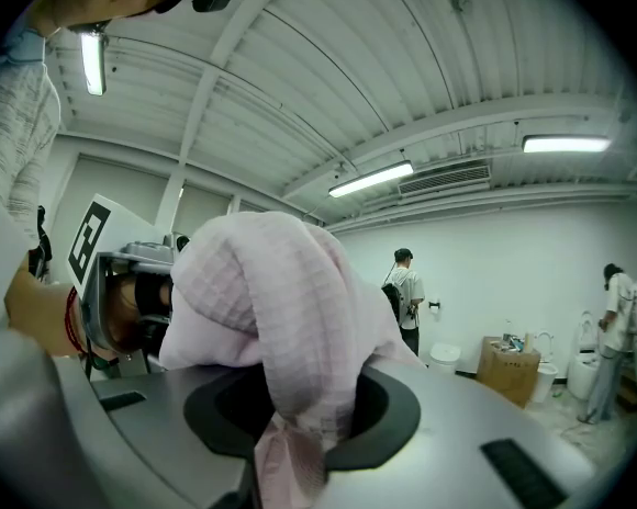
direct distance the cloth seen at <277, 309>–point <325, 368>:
3.7 cm
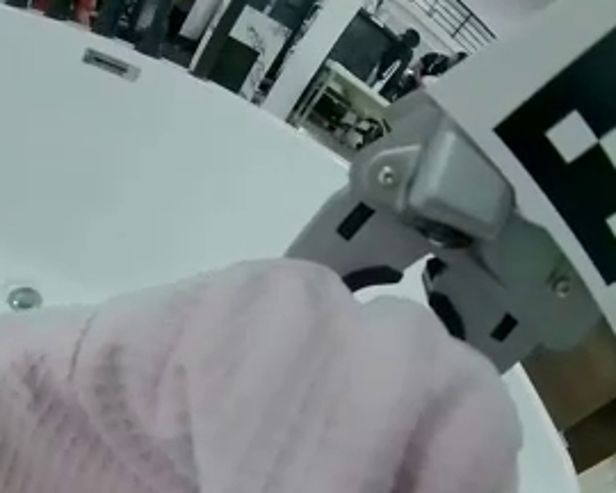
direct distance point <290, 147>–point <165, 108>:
24.9 cm
